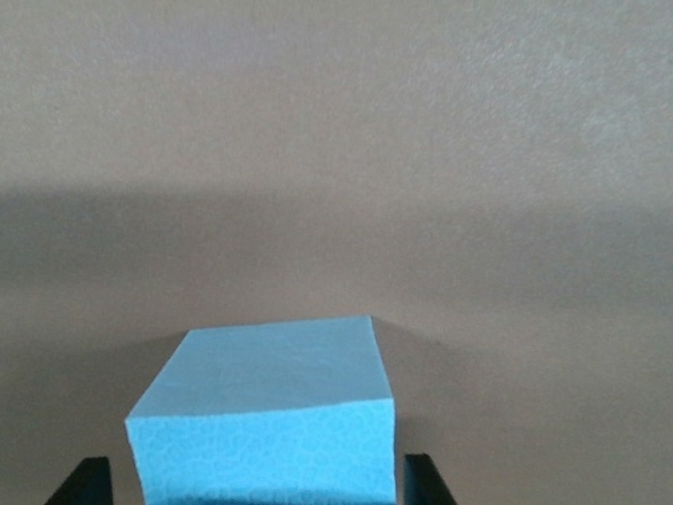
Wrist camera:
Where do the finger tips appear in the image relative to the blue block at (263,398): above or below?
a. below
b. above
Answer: a
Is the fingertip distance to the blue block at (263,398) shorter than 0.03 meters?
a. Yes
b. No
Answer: b
